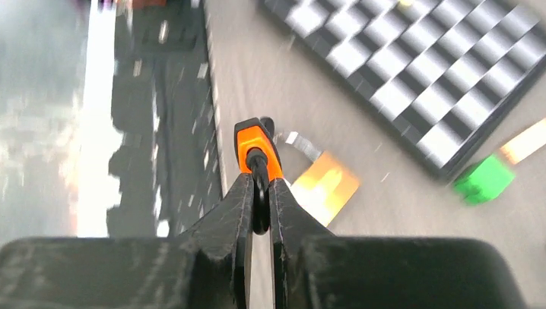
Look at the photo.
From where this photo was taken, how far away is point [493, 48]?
I'd estimate 0.424 m.
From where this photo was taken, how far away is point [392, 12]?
I'd estimate 0.418 m.
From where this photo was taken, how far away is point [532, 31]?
I'd estimate 0.447 m.
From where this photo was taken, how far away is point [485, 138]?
I'd estimate 0.371 m.
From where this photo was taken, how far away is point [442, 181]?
I'd estimate 0.345 m.
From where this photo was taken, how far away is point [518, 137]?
I'd estimate 0.387 m.
